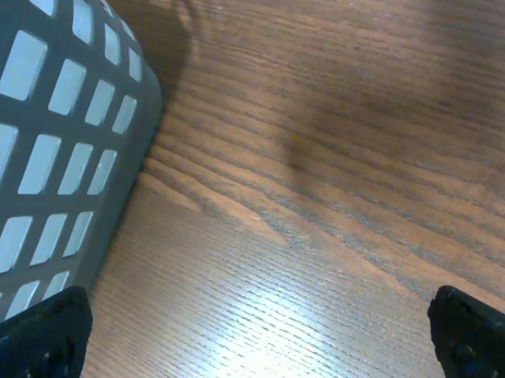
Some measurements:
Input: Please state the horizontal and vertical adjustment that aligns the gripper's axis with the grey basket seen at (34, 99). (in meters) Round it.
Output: left: 0.08 metres; up: 0.04 metres
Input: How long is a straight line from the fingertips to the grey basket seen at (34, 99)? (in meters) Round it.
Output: approx 0.10 metres
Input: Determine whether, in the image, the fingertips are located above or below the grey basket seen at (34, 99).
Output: below
